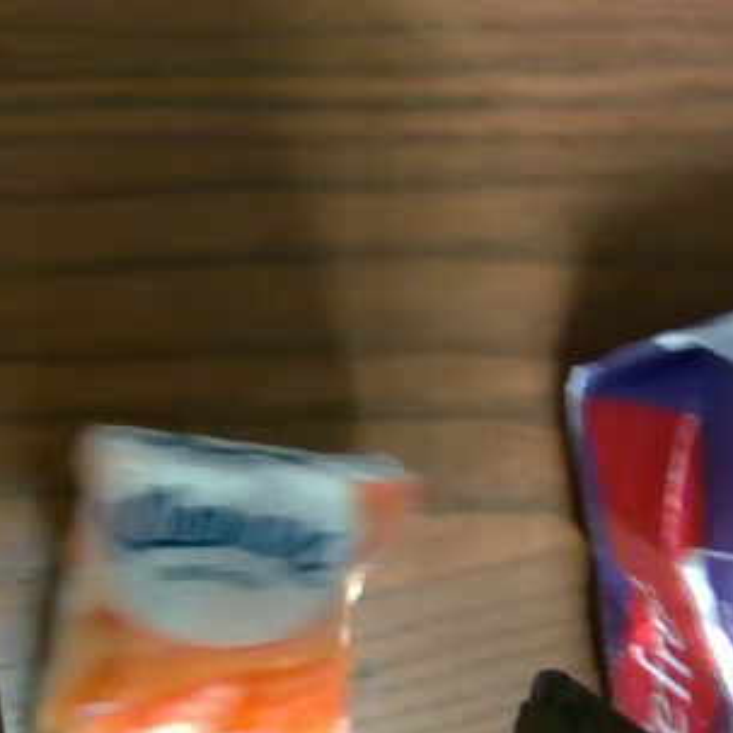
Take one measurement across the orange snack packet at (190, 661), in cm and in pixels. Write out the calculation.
Real size ~ 4.2 cm
Endpoints: (55, 641), (345, 686)
Apparent size = sqrt((345 - 55)**2 + (686 - 641)**2) = 293 px
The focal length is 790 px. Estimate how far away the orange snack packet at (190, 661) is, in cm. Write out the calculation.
Distance from the camera = focal length * real size / apparent size = 790 * 4.2 / 293 = 11.3 cm
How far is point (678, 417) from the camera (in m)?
0.116
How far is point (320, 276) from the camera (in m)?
0.138
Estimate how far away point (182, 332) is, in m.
0.133
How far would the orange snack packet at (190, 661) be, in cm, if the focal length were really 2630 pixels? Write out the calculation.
Distance from the camera = focal length * real size / apparent size = 2630 * 4.2 / 293 = 37.7 cm
